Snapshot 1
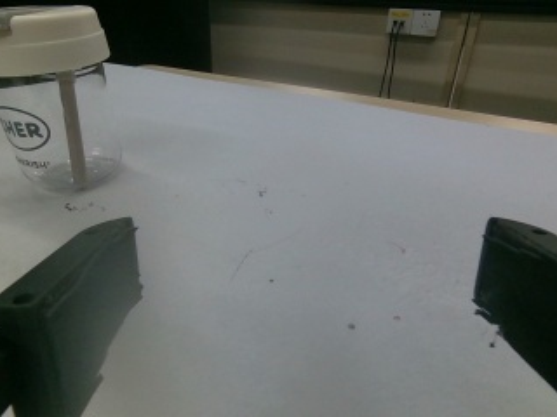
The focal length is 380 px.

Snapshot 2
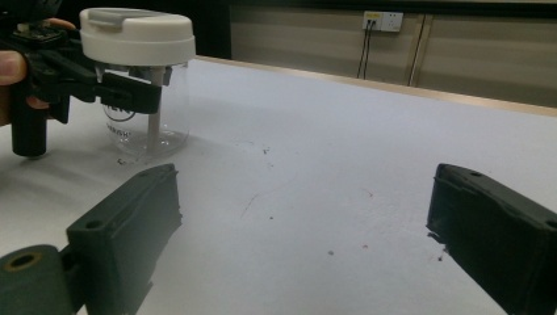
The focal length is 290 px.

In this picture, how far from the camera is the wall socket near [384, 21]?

52.2 inches

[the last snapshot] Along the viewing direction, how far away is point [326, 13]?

55.8 inches

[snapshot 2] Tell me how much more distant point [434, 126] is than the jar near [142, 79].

3.5 inches

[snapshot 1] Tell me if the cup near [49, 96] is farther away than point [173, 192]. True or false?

false

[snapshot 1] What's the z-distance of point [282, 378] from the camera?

5.9 inches

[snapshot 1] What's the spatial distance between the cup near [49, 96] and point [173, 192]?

3.8 inches

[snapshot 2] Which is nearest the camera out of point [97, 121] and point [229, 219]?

point [229, 219]

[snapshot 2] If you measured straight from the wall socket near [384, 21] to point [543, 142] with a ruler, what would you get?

48.8 inches

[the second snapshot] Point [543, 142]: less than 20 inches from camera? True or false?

true

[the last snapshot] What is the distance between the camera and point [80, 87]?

7.5 inches

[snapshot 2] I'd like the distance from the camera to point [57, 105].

8.3 inches

